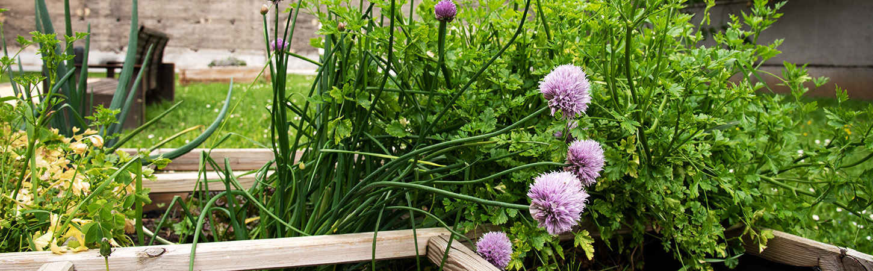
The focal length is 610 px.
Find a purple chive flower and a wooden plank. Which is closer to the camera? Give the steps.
Purple chive flower: at (557, 201), depth ≈ 42.8 cm
Wooden plank: at (218, 156), depth ≈ 93.7 cm
Depths: 42.8 < 93.7
Closer: purple chive flower
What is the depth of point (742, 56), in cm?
62.2
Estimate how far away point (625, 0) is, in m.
0.489
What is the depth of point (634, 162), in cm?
54.7
